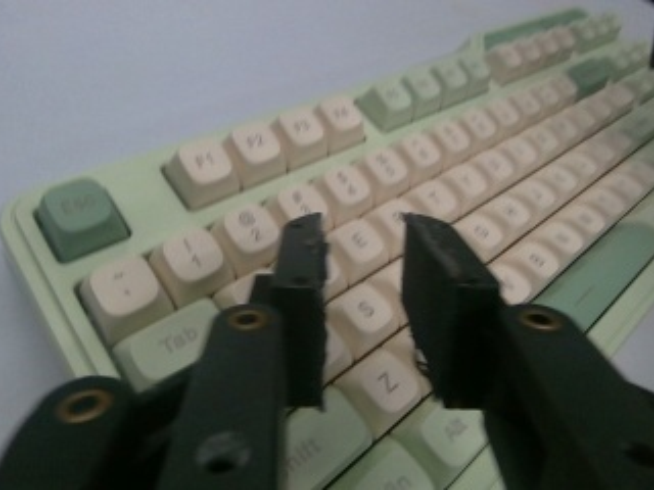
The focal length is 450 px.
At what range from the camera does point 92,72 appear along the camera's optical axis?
0.672ft

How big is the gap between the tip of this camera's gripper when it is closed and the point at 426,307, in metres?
0.028

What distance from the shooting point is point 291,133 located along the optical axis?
15.1 cm

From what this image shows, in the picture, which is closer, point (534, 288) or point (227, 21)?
point (534, 288)

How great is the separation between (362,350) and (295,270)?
49mm

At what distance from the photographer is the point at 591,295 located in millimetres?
153

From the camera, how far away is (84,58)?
0.686ft

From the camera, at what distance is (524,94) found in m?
0.209

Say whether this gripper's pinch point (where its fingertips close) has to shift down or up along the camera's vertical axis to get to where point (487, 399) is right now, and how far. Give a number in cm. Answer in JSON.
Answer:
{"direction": "down", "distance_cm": 2.5}

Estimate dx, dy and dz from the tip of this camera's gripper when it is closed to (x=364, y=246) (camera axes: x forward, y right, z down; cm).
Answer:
(2.7, 0.4, -0.2)

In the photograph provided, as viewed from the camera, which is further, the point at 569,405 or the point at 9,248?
the point at 9,248

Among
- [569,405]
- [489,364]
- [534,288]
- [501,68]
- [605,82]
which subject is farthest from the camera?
[605,82]

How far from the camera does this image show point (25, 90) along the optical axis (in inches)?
7.41

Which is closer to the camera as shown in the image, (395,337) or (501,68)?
(395,337)

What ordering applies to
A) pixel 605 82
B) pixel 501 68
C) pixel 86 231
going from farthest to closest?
pixel 605 82
pixel 501 68
pixel 86 231

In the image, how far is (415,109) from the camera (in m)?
0.186

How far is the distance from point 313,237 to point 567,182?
0.138m

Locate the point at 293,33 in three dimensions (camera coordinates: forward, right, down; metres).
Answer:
(0.263, -0.020, -0.126)

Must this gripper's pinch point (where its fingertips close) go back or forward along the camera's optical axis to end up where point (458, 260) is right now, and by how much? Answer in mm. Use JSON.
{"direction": "back", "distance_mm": 29}

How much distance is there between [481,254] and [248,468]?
122 millimetres

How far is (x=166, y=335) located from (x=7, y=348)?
0.060 metres

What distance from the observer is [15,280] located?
0.457ft

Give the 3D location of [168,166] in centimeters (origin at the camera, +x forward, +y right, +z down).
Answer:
(13.8, -5.0, -2.5)

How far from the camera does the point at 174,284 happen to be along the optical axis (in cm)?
11.4

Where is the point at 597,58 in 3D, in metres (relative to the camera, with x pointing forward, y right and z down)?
(0.254, 0.154, -0.107)

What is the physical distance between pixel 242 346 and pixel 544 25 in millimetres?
292

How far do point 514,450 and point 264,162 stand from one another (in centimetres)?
10.7
